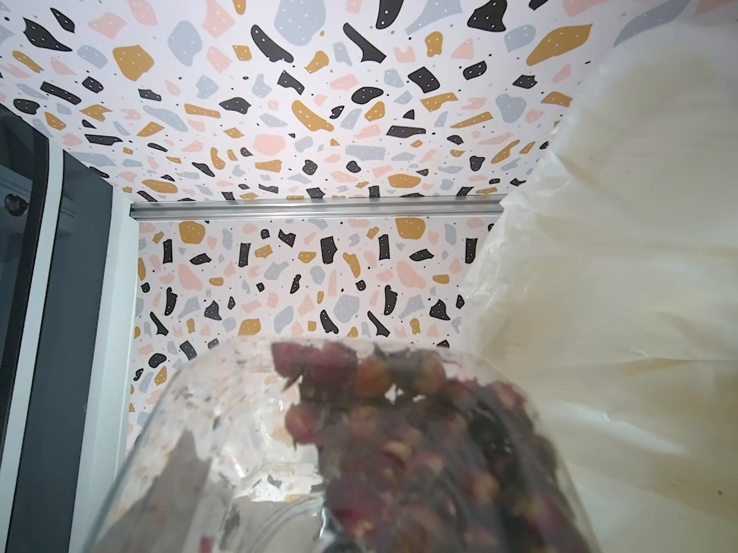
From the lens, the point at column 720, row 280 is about 21.7 centimeters away.
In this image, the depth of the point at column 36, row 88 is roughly 44.1 centimeters.
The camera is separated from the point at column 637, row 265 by 21.5 centimeters.
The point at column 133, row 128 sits 52.3 centimeters from the camera.
